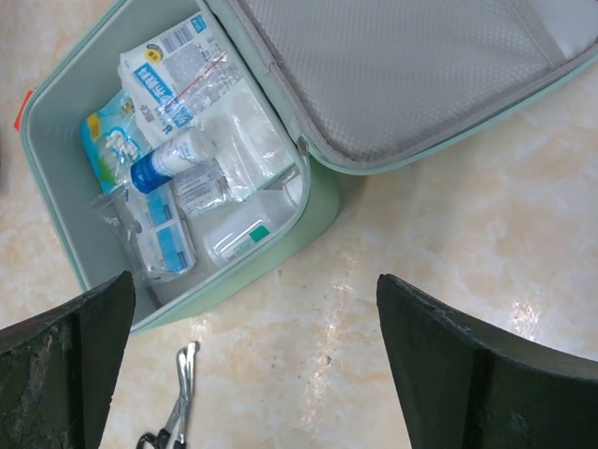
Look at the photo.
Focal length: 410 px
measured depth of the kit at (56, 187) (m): 0.364
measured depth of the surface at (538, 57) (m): 0.273
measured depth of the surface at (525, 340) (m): 0.090
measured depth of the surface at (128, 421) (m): 0.412
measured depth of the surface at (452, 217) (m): 0.317
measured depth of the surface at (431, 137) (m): 0.261
